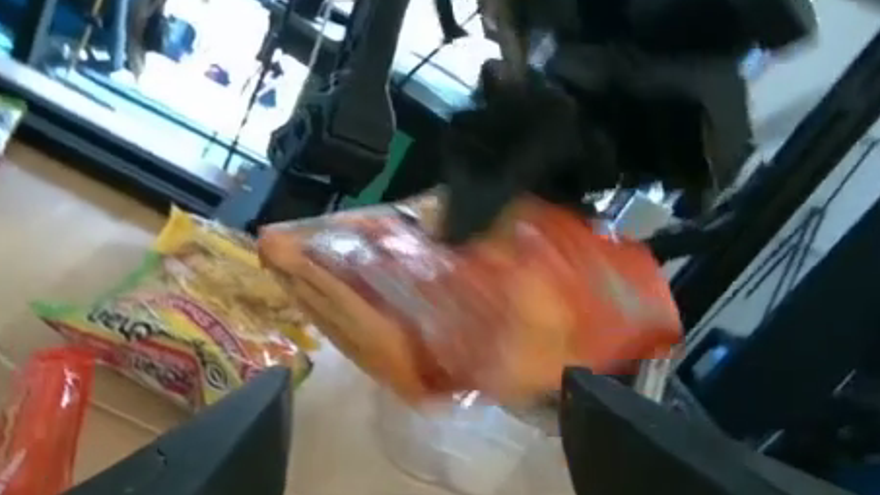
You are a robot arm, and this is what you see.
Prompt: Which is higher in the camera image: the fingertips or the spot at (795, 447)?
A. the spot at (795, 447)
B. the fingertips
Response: B. the fingertips

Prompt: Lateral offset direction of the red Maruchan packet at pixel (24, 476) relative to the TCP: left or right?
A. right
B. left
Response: B. left

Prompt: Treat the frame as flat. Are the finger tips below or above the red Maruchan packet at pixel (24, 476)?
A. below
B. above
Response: B. above

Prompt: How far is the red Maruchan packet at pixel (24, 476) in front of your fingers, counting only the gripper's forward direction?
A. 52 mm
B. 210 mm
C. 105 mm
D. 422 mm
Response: A. 52 mm

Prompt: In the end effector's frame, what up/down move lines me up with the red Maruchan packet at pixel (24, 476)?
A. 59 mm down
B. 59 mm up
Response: A. 59 mm down

